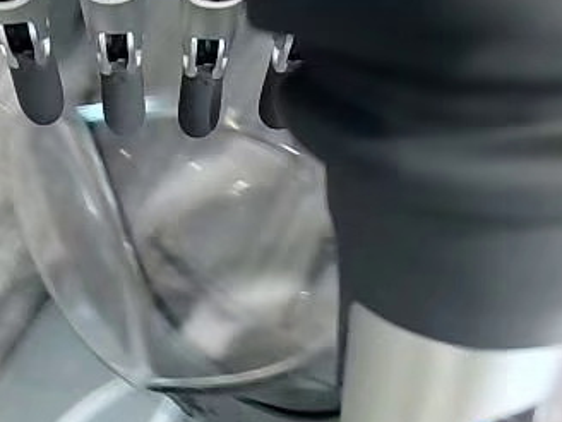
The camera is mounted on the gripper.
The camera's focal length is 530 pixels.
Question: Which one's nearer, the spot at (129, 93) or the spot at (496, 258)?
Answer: spot at (496, 258)

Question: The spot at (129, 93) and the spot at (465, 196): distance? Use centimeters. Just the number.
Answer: 13.9

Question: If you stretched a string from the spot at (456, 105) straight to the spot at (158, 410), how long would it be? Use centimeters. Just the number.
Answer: 52.2

